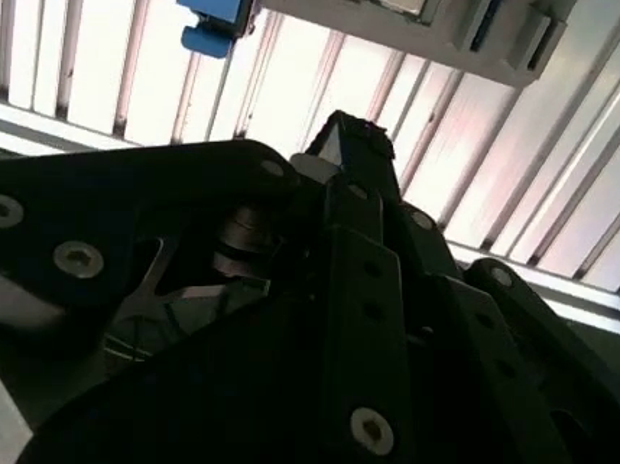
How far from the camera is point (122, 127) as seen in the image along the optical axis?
0.395 metres

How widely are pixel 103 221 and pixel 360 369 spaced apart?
1.61 inches

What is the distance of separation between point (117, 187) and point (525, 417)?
6.7 cm

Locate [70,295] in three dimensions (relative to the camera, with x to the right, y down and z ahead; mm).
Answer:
(-29, 8, 69)

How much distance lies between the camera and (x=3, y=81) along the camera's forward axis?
38.0 cm

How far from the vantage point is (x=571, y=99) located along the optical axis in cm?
36.3

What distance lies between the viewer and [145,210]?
0.289 ft

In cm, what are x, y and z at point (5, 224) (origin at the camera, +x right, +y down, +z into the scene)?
(-3.9, -0.1, 7.3)

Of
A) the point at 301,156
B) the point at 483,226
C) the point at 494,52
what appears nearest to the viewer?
the point at 301,156

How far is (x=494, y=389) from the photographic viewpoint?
0.264 feet

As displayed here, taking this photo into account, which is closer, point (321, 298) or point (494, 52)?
point (321, 298)

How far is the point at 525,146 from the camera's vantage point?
0.384 m

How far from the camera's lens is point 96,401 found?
2.49 inches

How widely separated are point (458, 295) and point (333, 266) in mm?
25

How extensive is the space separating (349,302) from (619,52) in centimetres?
34.1

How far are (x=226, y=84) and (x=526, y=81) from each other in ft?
0.628

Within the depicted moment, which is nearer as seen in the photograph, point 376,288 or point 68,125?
point 376,288

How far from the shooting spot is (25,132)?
1.307 feet

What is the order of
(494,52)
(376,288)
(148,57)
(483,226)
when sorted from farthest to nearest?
(483,226)
(148,57)
(494,52)
(376,288)

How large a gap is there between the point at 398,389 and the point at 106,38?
345mm

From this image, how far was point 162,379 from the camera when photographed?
0.069 meters

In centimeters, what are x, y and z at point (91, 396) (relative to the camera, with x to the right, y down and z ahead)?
(-2.4, 1.8, 6.4)

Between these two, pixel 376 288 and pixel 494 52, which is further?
pixel 494 52
